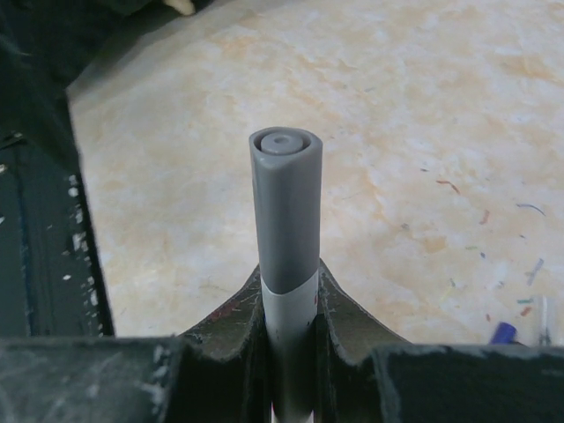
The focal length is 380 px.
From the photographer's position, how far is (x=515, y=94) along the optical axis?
0.346 m

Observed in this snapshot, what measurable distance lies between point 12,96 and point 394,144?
286mm

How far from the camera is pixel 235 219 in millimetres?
356

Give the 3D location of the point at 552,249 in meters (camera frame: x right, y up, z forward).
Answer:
(0.212, -0.030, 0.282)

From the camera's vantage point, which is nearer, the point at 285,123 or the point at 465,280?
the point at 465,280

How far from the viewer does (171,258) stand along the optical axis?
0.355 m

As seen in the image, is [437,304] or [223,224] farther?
[223,224]

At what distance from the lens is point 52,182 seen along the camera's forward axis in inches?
16.61

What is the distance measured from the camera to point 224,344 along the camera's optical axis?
71mm

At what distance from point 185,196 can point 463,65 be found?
0.307 meters

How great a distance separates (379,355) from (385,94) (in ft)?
1.235

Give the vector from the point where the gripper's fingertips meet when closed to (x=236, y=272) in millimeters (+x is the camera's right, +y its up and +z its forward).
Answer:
(-44, -32, 185)

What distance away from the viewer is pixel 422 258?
30.3 cm

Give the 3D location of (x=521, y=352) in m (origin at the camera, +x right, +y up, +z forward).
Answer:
(0.022, -0.013, 0.033)

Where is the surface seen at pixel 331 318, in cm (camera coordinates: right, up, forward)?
(1.2, -2.5, 8.7)

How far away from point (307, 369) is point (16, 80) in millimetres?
196

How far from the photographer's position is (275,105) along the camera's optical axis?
15.89 inches

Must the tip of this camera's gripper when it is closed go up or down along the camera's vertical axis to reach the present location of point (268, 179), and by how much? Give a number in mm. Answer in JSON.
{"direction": "up", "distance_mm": 29}

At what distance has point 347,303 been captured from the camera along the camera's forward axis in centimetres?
9.7

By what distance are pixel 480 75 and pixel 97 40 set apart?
0.418m

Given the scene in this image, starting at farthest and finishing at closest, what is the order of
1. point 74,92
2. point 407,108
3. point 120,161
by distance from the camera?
1. point 74,92
2. point 120,161
3. point 407,108

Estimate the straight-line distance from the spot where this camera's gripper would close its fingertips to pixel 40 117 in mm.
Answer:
150

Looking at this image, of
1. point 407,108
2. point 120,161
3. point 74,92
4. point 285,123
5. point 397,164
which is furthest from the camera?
point 74,92

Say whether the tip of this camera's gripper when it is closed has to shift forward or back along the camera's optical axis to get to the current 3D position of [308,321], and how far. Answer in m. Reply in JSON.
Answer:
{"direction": "back", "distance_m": 0.049}

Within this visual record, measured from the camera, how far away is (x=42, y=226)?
398 mm

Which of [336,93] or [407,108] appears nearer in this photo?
[407,108]

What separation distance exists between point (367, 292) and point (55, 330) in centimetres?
27.5
